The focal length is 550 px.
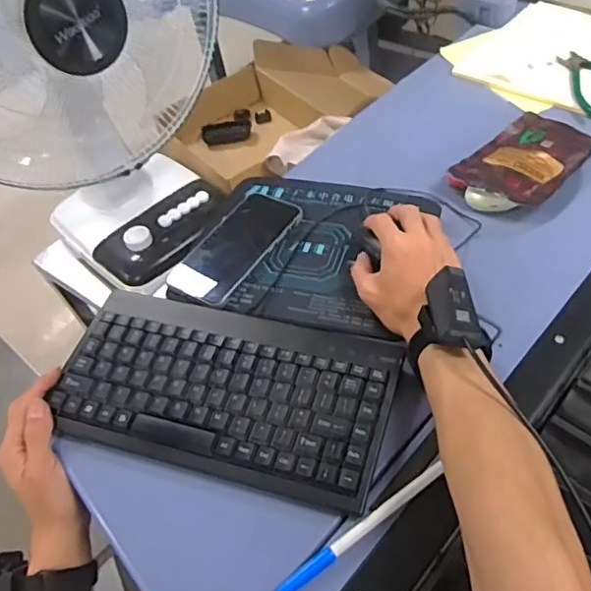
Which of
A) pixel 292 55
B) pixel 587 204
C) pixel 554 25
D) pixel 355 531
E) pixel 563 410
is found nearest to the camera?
pixel 355 531

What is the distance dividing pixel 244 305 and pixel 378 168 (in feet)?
0.829

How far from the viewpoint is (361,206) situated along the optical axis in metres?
0.622

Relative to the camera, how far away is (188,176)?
108.7 centimetres

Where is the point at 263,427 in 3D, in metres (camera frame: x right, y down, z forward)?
(-0.026, 0.106, 0.443)

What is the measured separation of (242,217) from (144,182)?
497 mm

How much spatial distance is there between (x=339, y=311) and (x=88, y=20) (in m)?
0.503

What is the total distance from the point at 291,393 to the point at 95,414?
0.167m

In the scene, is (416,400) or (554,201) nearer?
(416,400)

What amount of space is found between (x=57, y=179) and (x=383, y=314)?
2.127ft

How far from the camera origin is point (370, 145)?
0.688 meters

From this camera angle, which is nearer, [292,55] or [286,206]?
[286,206]

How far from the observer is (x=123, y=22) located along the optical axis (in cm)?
73.9

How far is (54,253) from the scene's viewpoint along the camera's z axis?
3.575ft

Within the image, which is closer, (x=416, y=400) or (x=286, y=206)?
(x=416, y=400)

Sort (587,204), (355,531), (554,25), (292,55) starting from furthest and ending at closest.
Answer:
(292,55), (554,25), (587,204), (355,531)

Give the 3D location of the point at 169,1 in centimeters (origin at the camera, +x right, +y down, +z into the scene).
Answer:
(-18.5, -43.5, 84.3)

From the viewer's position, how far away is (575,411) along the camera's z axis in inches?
17.56

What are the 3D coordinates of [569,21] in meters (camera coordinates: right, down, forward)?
(0.406, -0.405, 0.804)

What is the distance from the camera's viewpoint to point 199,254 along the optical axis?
608 mm

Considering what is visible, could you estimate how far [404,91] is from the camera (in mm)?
746

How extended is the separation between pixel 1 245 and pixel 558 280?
2.060 meters

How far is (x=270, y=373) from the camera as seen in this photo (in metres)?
0.472
